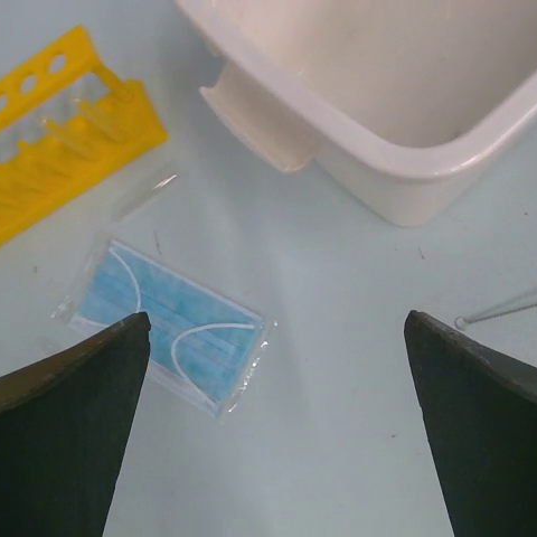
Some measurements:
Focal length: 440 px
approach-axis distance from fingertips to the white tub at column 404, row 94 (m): 0.281
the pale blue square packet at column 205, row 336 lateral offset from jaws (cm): left: 6.6
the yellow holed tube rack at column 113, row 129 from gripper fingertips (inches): 13.4
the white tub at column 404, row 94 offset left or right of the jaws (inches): right: 4.3
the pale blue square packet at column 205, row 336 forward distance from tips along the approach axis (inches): 4.8
